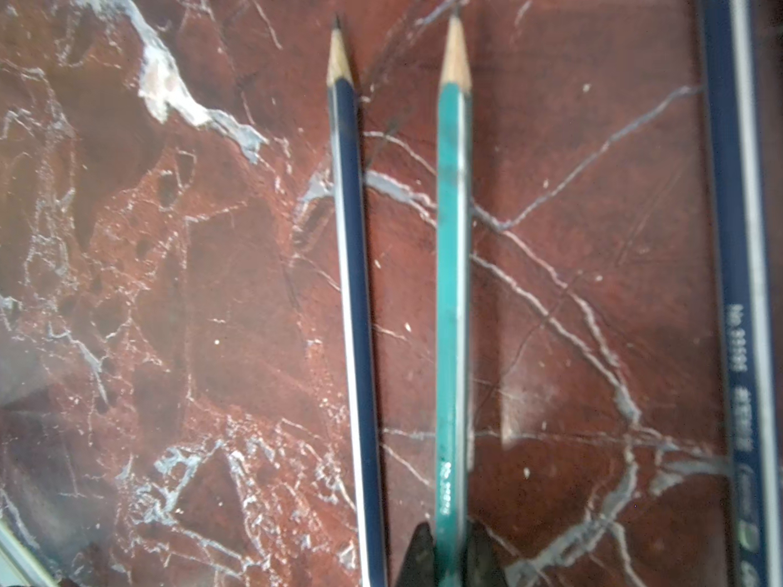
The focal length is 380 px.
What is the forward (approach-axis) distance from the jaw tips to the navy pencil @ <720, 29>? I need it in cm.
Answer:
2 cm
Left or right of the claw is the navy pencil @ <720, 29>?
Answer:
right
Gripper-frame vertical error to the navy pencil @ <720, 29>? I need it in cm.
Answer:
up by 10 cm
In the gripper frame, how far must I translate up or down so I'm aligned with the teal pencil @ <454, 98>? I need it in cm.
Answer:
up by 9 cm
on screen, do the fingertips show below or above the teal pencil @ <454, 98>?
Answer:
below
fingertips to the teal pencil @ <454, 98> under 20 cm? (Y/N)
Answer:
Y
